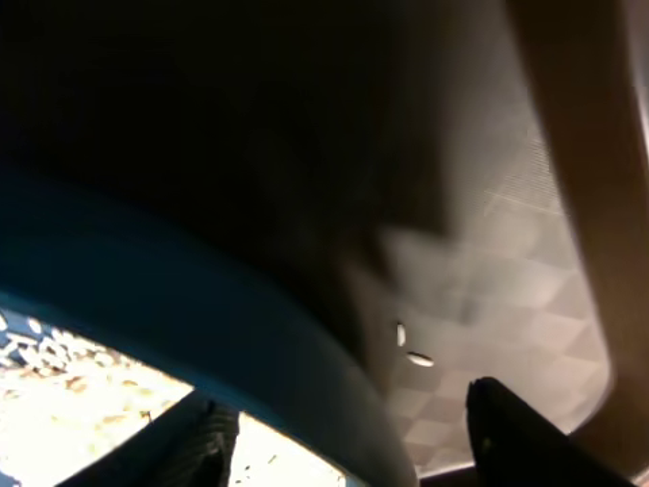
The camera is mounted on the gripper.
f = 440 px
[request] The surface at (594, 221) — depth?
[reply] ~8.6 cm
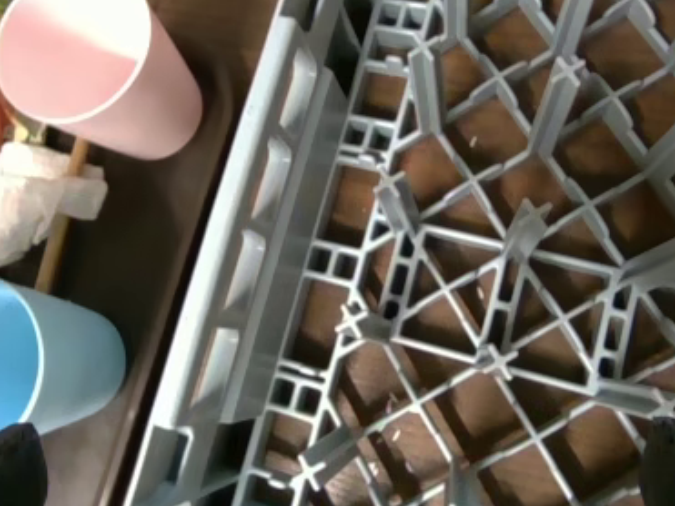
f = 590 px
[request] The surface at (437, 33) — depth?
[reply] ~30.9 cm
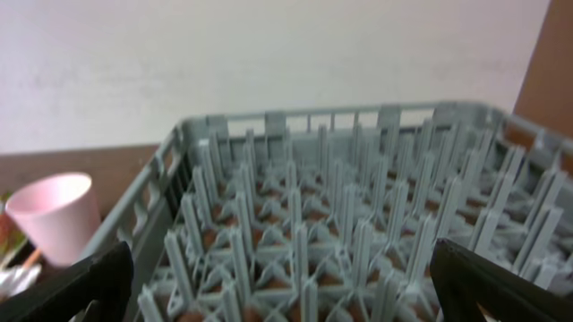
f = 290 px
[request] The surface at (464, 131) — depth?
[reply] ~47.7 cm
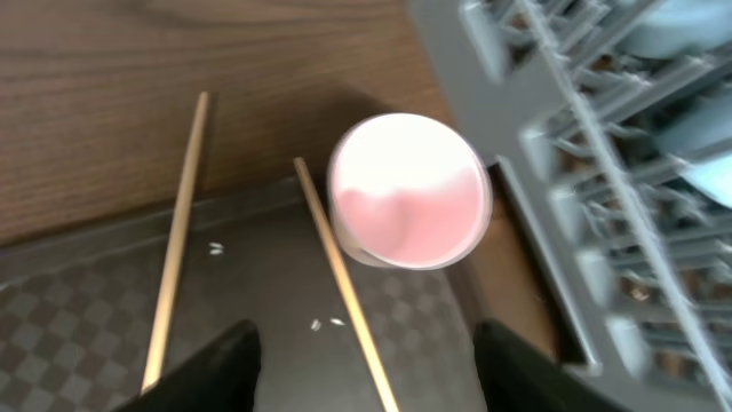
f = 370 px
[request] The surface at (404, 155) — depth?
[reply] ~20.3 cm
